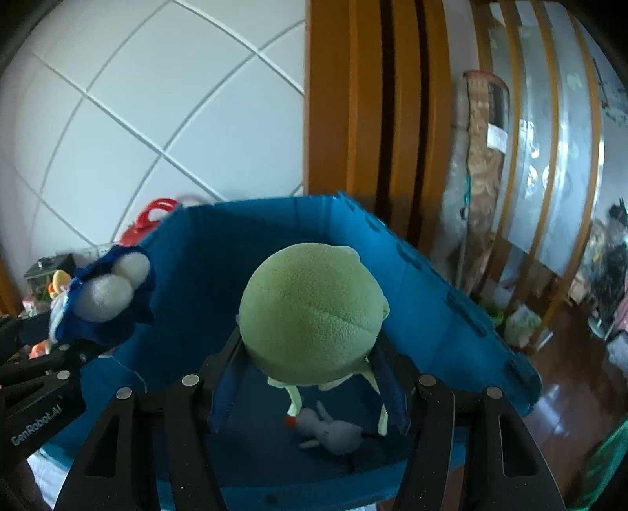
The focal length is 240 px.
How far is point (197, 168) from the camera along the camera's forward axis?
632 millimetres

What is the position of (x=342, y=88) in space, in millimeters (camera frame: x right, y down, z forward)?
(86, -494, 532)

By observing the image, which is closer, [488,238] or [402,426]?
[402,426]

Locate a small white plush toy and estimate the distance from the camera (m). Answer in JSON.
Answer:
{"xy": [329, 431], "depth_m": 0.314}

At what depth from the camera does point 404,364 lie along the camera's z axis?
8.1cm

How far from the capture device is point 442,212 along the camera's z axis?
785 millimetres

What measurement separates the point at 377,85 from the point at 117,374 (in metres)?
0.805

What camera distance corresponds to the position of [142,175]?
580mm

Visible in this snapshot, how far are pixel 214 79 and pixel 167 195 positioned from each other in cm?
38.8

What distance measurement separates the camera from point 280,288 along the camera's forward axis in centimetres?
9.5

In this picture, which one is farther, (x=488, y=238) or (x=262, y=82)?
(x=488, y=238)

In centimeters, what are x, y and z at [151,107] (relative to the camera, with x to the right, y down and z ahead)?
(-47.4, -47.7, 48.6)

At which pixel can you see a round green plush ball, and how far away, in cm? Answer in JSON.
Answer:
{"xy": [310, 311], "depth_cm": 9.1}

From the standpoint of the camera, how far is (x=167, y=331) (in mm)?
339

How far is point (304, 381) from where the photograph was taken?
94mm

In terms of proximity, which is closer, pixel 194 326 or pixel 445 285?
pixel 445 285

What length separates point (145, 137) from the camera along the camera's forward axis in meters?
0.528

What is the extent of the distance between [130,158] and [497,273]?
1.652 meters

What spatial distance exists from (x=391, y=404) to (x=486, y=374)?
0.154 meters
